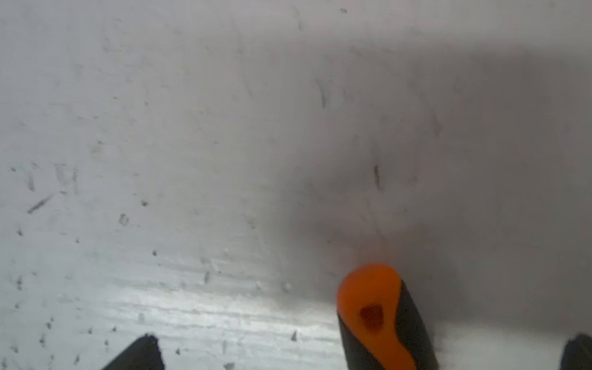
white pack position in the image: White pack not found
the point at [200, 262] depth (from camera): 15.2 centimetres
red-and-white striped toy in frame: False
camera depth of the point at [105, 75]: 15.1 centimetres
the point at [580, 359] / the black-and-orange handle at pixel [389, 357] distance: 4.8 centimetres
